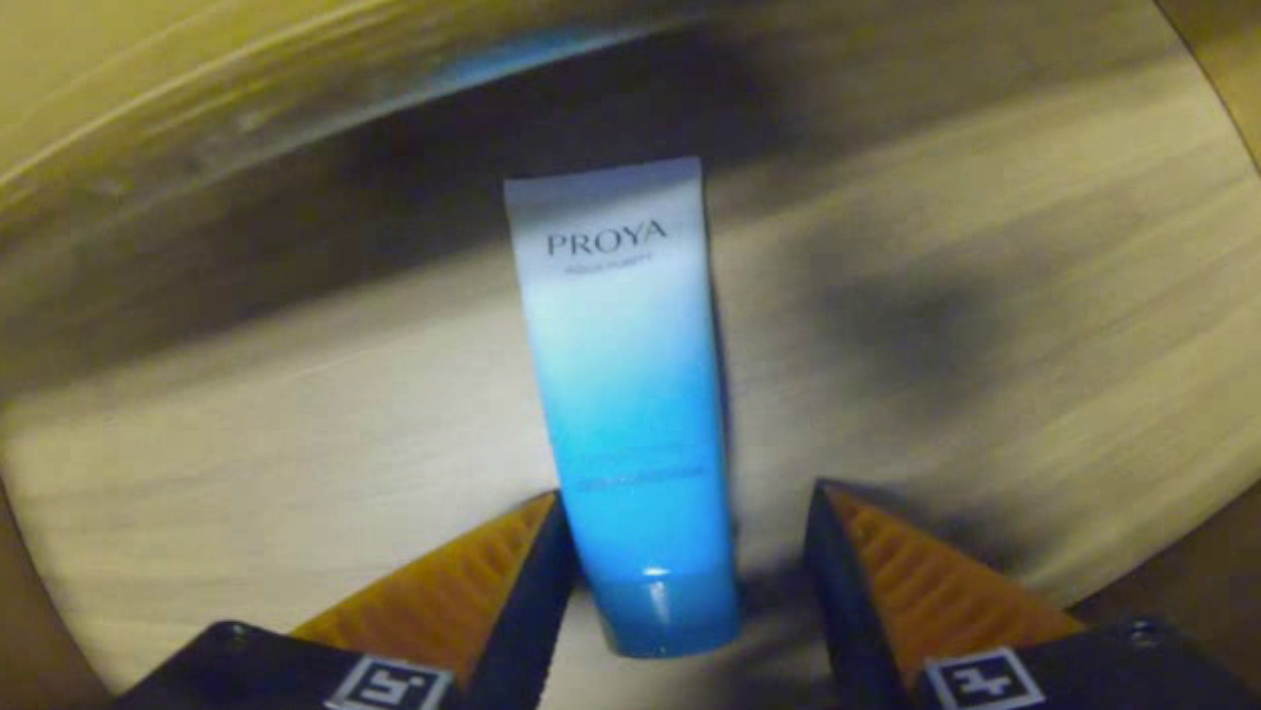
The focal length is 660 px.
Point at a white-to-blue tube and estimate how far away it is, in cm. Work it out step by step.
Position in the image: (628, 399)
Opposite edges: (545, 426), (729, 401)
Size in the image = √((729 − 545)² + (426 − 401)²) = 186 px
Physical size ≈ 4.2 cm
Depth = focal length × physical size / size in the image = 660 × 4.2 / 186 = 14.9 cm
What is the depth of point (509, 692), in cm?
8.3
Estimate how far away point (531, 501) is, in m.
0.14
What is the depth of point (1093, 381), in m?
0.16
